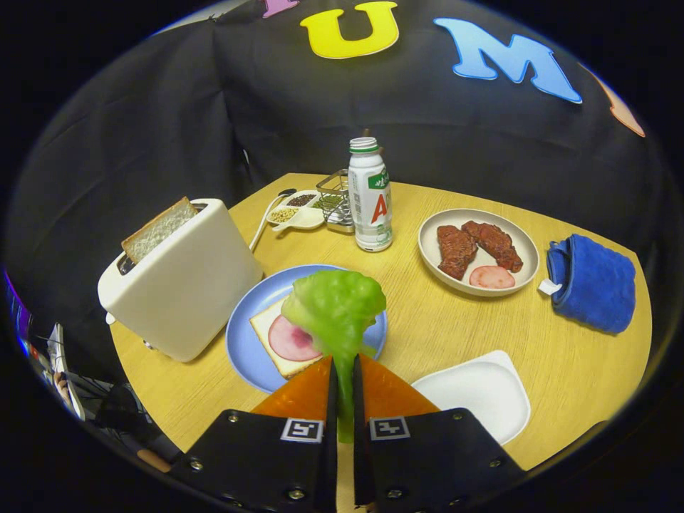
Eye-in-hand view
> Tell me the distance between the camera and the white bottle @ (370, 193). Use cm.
30.6 centimeters
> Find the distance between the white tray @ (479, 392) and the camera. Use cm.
16.0 centimeters
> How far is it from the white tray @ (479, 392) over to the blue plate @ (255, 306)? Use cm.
31.1 centimeters
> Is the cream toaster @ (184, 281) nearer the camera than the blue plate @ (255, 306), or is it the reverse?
the cream toaster
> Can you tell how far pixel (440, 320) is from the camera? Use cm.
25.8 centimeters
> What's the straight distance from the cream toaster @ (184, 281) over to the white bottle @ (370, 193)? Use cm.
27.8 centimeters
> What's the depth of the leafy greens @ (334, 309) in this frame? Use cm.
15.1 centimeters
